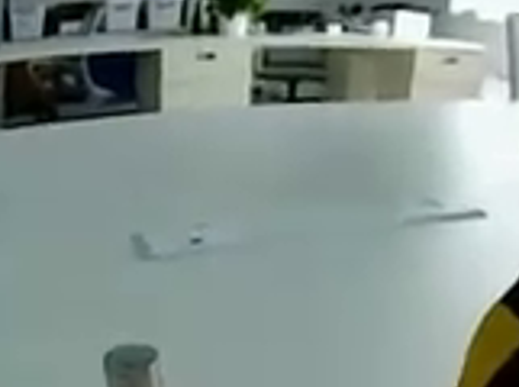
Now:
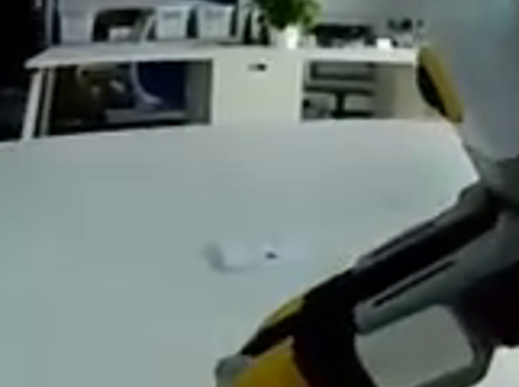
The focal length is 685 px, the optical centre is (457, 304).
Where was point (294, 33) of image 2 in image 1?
[244, 21]
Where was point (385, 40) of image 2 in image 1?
[335, 25]
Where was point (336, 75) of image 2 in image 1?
[287, 62]
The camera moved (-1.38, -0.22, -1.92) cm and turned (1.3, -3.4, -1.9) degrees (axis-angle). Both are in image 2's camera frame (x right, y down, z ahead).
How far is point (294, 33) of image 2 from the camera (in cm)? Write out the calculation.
In image 1: (244, 21)
Lens distortion: too large to triangulate
Depth by eye: about 312.9 cm
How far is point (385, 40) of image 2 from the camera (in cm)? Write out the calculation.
In image 1: (335, 25)
Lens distortion: too large to triangulate
Depth by eye: about 368.1 cm
